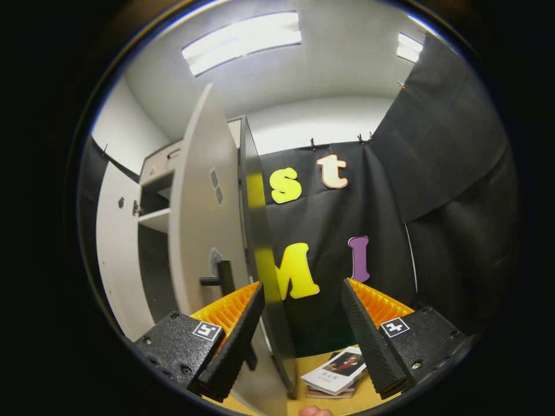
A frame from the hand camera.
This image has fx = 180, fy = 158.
Question: Camera-to-surface at (295, 266) range?
Answer: About 842 mm.

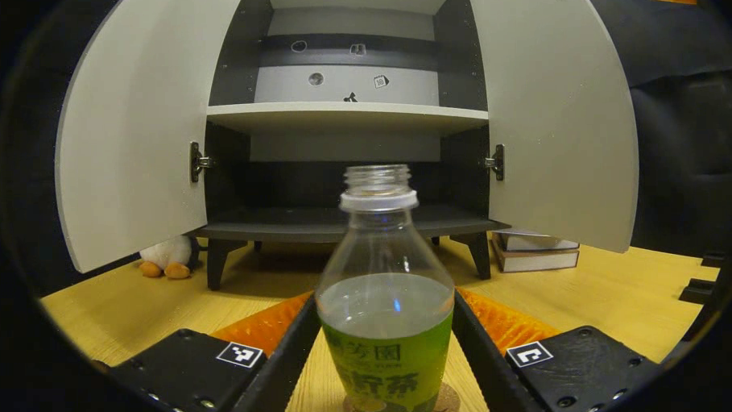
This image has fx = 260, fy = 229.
Question: Camera-to-cabinet near (355, 119) range?
Answer: About 406 mm.

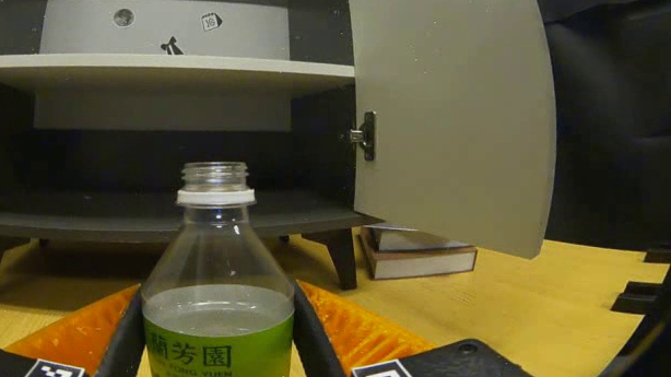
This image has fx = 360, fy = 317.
Question: Camera-to-bottle near (219, 344) range?
Answer: About 105 mm.

